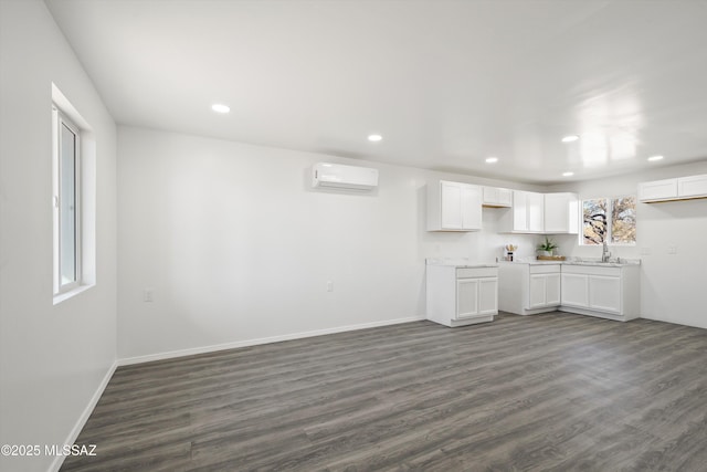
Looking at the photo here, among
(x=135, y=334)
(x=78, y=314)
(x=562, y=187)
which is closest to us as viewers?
(x=78, y=314)

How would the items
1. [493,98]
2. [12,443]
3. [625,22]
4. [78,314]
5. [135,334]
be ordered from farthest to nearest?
[135,334] → [493,98] → [78,314] → [625,22] → [12,443]

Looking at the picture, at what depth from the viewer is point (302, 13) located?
5.69ft

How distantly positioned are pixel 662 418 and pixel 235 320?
155 inches

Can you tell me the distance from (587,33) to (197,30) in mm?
2249

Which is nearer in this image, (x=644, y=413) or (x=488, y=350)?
(x=644, y=413)

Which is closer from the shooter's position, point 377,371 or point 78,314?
point 78,314

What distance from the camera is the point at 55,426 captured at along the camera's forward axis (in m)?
1.75

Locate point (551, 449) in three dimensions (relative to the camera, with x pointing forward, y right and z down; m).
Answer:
(1.96, 1.20, 1.29)

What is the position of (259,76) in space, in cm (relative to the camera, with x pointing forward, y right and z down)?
(240, -70, -118)

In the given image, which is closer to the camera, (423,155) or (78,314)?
(78,314)

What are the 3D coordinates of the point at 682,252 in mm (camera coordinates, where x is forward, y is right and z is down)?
(4910, 4993, 252)

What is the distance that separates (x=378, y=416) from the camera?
2.33 meters

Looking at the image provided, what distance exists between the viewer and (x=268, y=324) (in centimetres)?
404

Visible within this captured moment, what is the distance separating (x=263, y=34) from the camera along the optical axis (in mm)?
1915

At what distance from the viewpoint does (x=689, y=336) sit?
14.2 feet

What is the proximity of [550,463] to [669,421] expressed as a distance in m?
1.19

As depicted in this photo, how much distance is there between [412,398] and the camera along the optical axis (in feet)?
8.51

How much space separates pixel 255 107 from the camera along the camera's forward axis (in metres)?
2.94

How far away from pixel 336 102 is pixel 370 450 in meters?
2.64

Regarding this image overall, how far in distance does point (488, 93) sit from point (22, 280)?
3159 mm

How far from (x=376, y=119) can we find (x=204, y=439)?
297 cm

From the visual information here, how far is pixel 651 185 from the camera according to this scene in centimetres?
499
